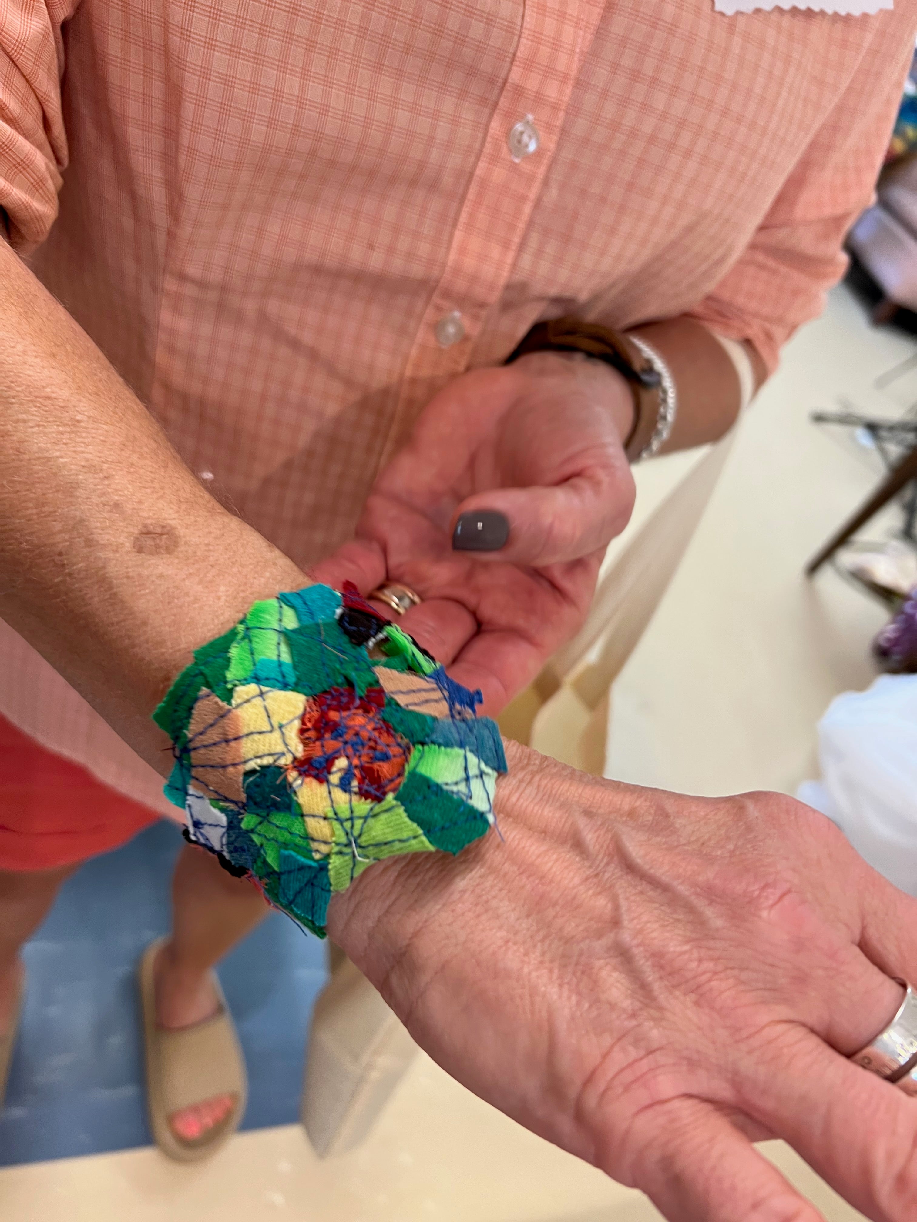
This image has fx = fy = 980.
**Give the depth of the brown leather bracelet seen at x=613, y=357 relative to the camera. (in inches) A rough figure will do. Format: JSON**
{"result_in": 15}

**Give the depth of the silver chain bracelet seen at x=664, y=398 relative to the camera. (in inches) A rough figure will do. Format: JSON**
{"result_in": 15}

**Give the depth of the colorful fabric cuff bracelet seen at x=324, y=749 relative to the camera. (in inches) A rough figure will do. Format: JSON**
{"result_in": 10}

**Give the depth of the point at x=708, y=313 relative to the camera. (in inches) A rough figure will do. Format: JSON**
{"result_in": 16}

**Give the depth of the point at x=167, y=546 relative to the camera. (in inches) A rough figure will do. Format: JSON**
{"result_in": 10}

**Give the depth of the point at x=300, y=615 relative to the camera. (in inches) A rough figure will do. Format: JSON**
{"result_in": 10}

